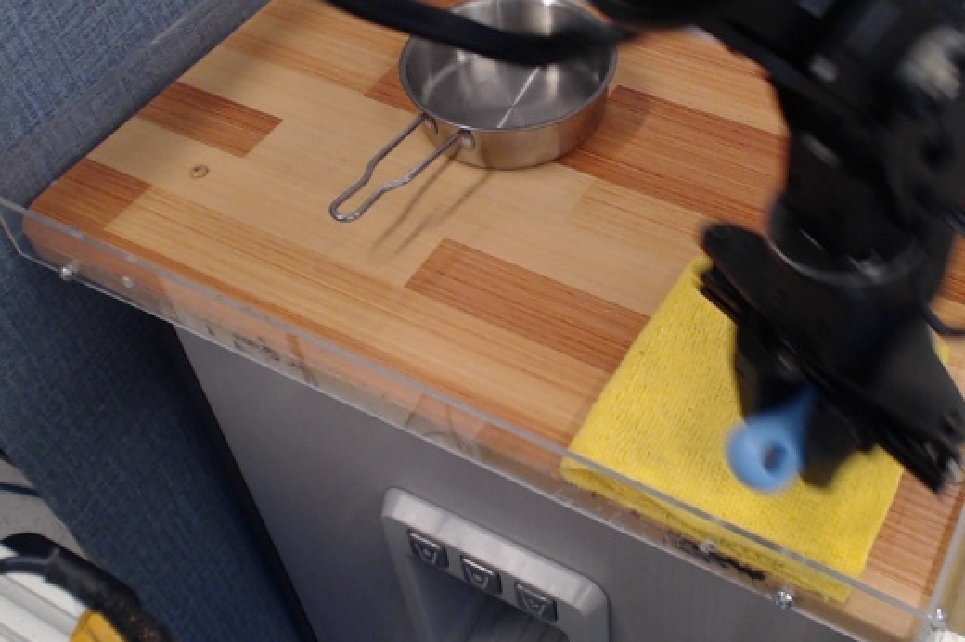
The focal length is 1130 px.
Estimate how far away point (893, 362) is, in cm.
31.8
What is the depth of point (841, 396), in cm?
33.2
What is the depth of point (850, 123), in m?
0.271
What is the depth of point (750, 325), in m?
0.347
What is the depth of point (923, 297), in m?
0.326
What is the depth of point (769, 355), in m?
0.345
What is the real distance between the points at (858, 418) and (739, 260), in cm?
5.8
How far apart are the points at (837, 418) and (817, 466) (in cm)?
3.5
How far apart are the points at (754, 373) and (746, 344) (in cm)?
1.3
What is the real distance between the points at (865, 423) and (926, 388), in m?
0.021
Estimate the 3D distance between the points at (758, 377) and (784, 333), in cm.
3.1
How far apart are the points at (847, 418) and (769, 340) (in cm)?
3.6
